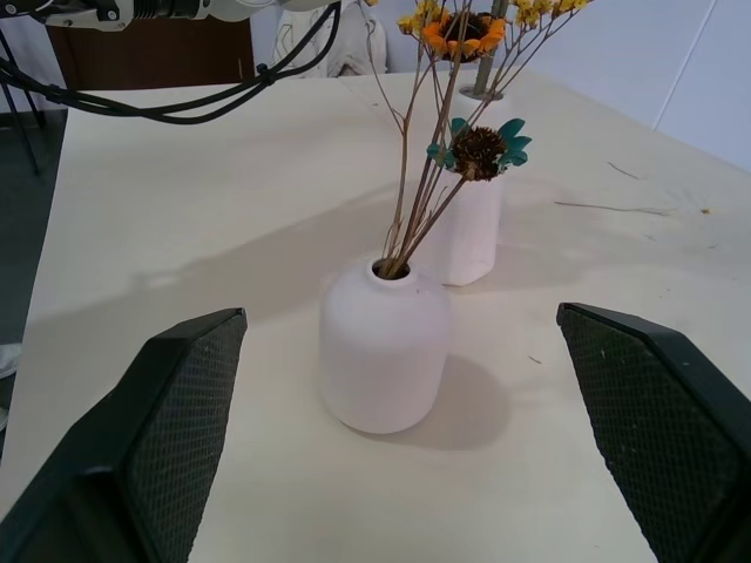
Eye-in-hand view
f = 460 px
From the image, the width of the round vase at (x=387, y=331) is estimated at 2.7 inches.
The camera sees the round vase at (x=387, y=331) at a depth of 8.7 inches.
